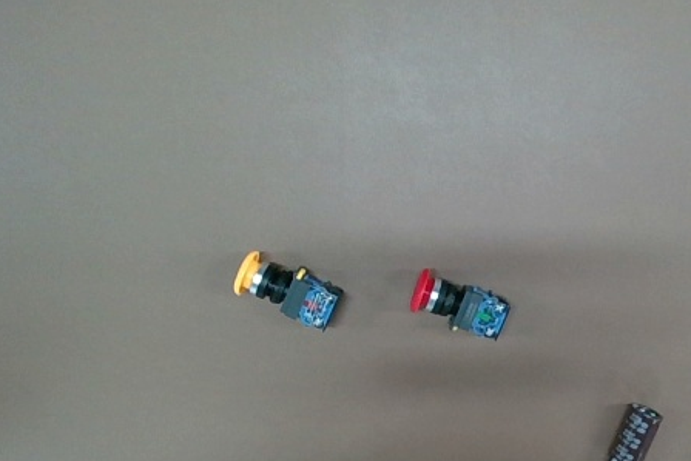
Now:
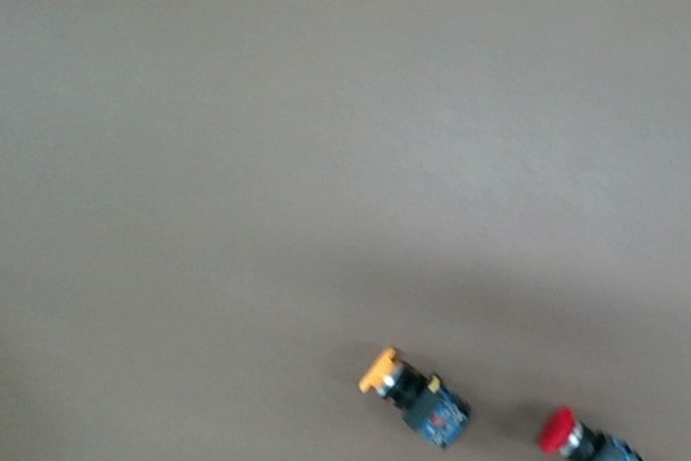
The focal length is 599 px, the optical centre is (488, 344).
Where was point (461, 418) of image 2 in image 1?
[333, 298]
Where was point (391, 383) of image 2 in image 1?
[259, 280]
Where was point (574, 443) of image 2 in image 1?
[435, 297]
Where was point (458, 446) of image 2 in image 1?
[336, 324]
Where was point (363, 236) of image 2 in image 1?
[201, 153]
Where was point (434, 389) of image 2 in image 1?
[300, 277]
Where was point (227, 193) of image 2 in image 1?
[64, 140]
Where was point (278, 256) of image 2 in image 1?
[130, 189]
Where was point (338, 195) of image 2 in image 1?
[167, 118]
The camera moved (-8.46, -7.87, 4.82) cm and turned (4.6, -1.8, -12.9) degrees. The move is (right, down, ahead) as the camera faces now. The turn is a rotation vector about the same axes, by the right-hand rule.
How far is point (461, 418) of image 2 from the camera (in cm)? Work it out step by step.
Same point in image 1: (333, 298)
Lens distortion: small
With the camera's turn undone = (333, 298) rotated by (-4.6, 1.8, 12.9) degrees = (362, 315)
Shift in y = 315 - 418 = -103 px
Pixels from centre = 315 - 344 = -29 px
Depth = (focal length × move down - pixels from centre × move ahead) / shift = (599 × (-7.87) - (-29) × 4.82) / (-103) = (-4714.13 - (-139.78)) / (-103) = -4574.35 / (-103) = 44.4 cm
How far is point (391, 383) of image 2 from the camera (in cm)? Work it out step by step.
Same point in image 1: (259, 280)
Lens distortion: small
With the camera's turn undone = (259, 280) rotated by (-4.6, 1.8, 12.9) degrees = (296, 282)
Shift in y = 282 - 383 = -101 px
Pixels from centre = 282 - 344 = -62 px
Depth = (focal length × move down - pixels from centre × move ahead) / shift = (599 × (-7.87) - (-62) × 4.82) / (-101) = (-4714.13 - (-298.84)) / (-101) = -4415.29 / (-101) = 43.7 cm
